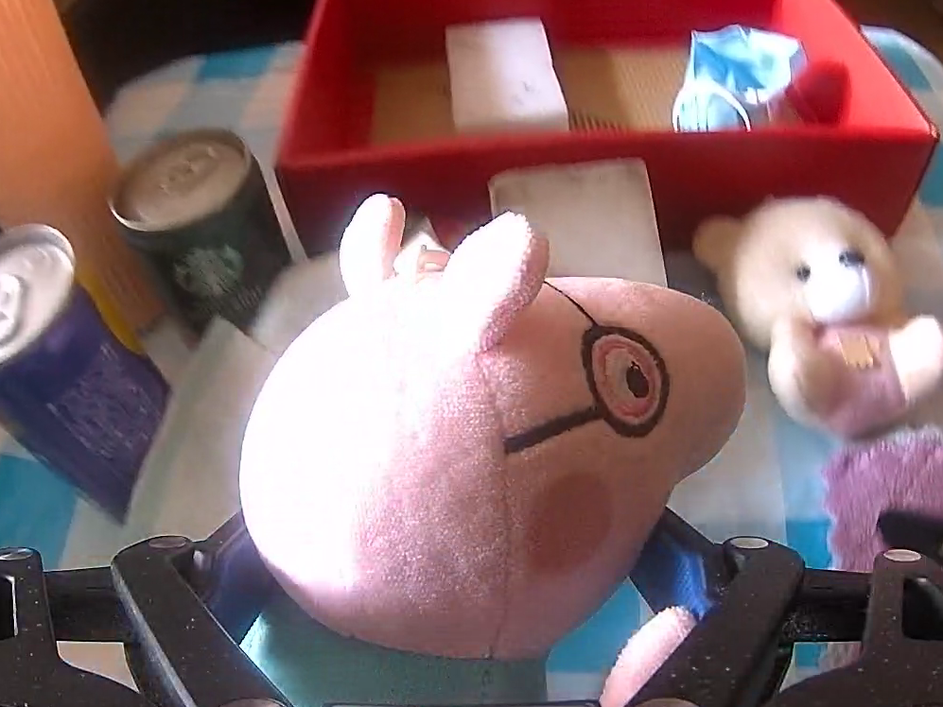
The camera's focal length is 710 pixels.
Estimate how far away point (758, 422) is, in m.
0.250
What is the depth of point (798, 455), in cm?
24.0
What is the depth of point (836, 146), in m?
0.246
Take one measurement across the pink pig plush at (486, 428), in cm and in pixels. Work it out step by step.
Actual size ≈ 6.6 cm
Edges: (370, 641), (570, 277)
Size in pixels = sqrt((570 - 370)^2 + (641 - 277)^2) = 415 px
